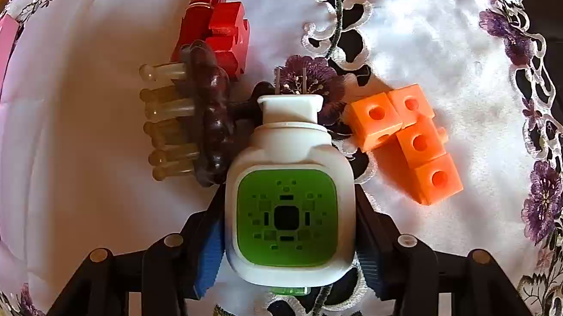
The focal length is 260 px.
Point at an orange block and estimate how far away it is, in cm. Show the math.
Pixel: (375, 121)
Edge pixels: (365, 97), (383, 141)
Apparent size = √((383 - 365)² + (141 - 97)²) = 48 px
Physical size ≈ 2.3 cm
Distance = focal length · physical size / apparent size = 260 · 2.3 / 48 = 12.5 cm
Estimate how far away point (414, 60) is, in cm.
15.3
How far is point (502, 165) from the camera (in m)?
0.125
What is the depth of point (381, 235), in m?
0.077
